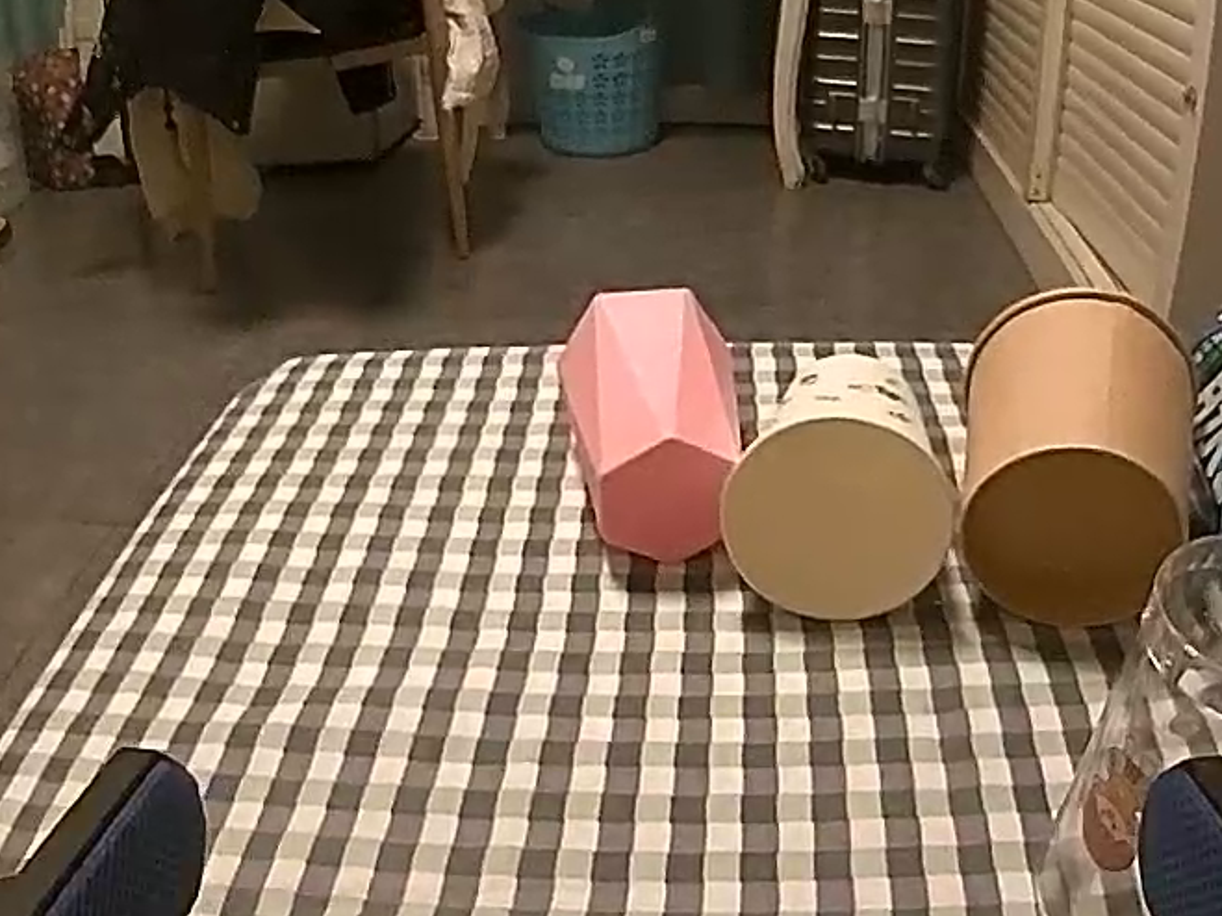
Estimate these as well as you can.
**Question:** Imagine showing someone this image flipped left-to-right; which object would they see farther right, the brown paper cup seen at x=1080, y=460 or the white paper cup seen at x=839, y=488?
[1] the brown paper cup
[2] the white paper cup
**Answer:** [2]

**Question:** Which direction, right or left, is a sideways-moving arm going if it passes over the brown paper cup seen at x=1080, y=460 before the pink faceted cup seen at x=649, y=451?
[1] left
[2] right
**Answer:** [1]

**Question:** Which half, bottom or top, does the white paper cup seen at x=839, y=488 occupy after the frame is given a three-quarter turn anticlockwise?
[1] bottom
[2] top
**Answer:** [1]

